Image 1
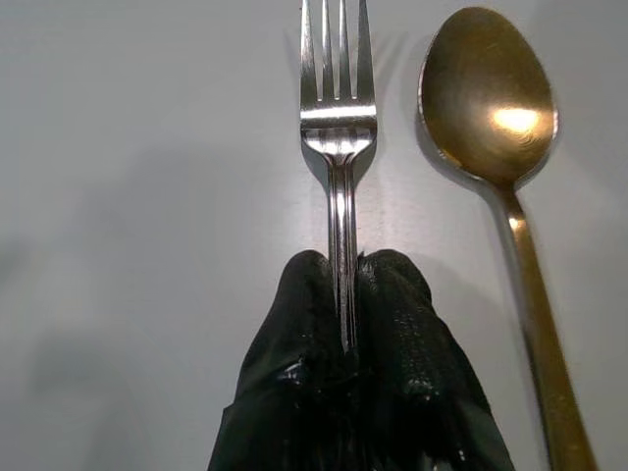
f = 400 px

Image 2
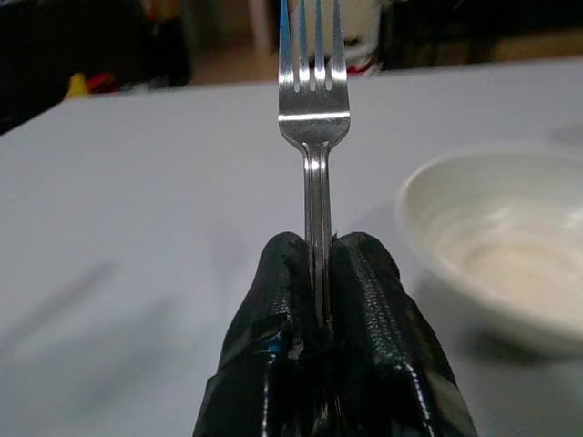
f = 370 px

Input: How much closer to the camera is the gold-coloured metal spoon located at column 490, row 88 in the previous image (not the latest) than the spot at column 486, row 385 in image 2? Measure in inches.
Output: 2.0 inches
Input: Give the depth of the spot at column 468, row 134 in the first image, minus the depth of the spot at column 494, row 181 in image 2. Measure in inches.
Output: -4.3 inches
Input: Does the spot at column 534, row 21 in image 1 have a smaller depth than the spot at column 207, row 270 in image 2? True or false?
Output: True
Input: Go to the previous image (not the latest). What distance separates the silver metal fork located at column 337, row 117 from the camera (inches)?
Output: Approx. 4.5 inches
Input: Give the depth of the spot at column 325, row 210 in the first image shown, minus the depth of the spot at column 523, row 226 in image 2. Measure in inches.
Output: -3.7 inches
